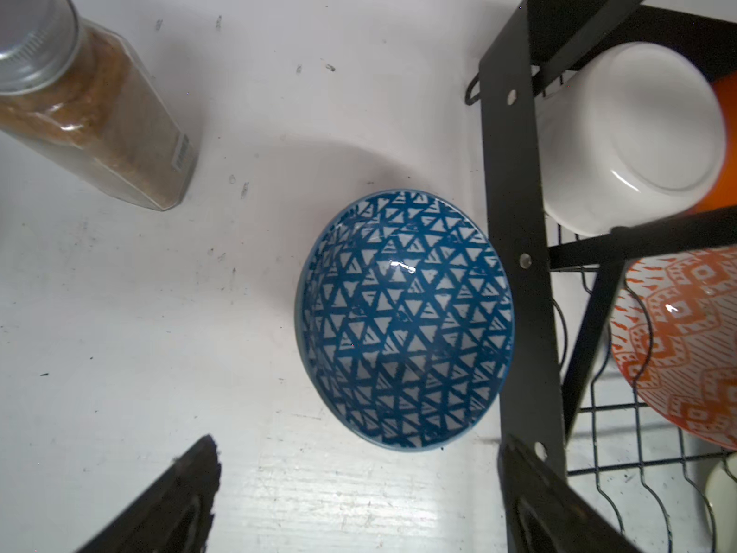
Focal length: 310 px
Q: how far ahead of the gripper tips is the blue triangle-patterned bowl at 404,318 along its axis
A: Around 10.8 centimetres forward.
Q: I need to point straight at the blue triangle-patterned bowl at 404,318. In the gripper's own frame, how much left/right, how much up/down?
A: The in-plane displacement from the gripper axis to the blue triangle-patterned bowl at 404,318 amounts to 3.4 centimetres to the right and 2.9 centimetres down.
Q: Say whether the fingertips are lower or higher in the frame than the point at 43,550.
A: The fingertips are higher in the frame.
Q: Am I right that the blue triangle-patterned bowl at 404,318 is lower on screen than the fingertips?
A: No.
